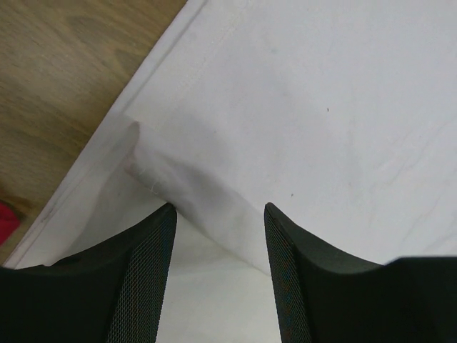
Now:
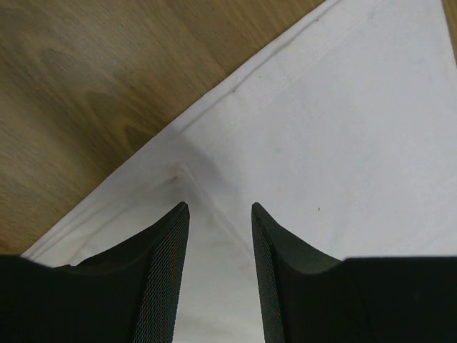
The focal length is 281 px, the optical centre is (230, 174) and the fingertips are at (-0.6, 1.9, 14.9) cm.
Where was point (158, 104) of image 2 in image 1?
[141, 20]
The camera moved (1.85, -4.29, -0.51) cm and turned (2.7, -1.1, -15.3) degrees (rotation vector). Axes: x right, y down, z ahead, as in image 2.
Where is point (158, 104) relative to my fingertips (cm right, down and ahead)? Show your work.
Match in image 1: (141, 20)
Lens distortion: small
Corrected for the turn = (141, 20) rotated by (-2.7, 1.1, 15.3) degrees = (190, 21)
Parallax in y = 21 - 104 = -83 px
Pixels from centre = 21 - 174 = -153 px
Depth = (focal length * move down - pixels from centre * move ahead) / parallax = (281 * (-4.29) - (-153) * (-0.51)) / (-83) = (-1205.49 - 78.03) / (-83) = -1283.52 / (-83) = 15.5 cm
Right of the camera = (x - centre x) * depth / focal length = (158 - 230) * 15.5 / 281 = -4.0 cm
Down from the camera = (y - centre y) * depth / focal length = (104 - 174) * 15.5 / 281 = -3.9 cm
From the fingertips = (right, down, depth) - fingertips = (-4.0, -3.9, 15.5) - (-0.6, 1.9, 14.9) = (-3.4, -5.8, 0.6) cm
Between the fingers? no
